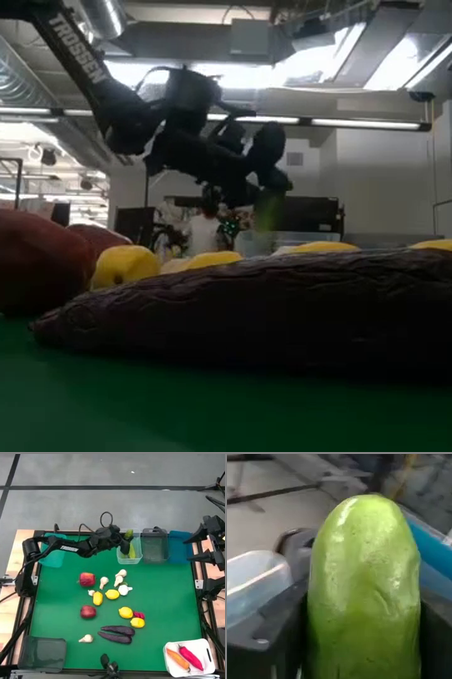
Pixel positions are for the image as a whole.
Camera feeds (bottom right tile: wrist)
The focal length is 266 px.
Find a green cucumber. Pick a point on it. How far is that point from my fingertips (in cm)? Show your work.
Where the fingertips would meet: pixel (351, 589), depth ~ 11.0 cm
Green cucumber: pixel (365, 590), depth ~ 7.4 cm
Ahead = object depth - fingertip depth = 7.4 - 11.0 = -3.6 cm
Right of the fingertips ~ 0.1 cm
Down from the fingertips ~ -0.6 cm
Straight-line distance = sqrt(ahead**2 + right**2 + down**2) = sqrt((-3.6)**2 + 0.1**2 + (-0.6)**2) = 3.7 cm
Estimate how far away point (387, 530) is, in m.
0.078
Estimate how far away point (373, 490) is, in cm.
214.5
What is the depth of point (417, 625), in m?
0.077
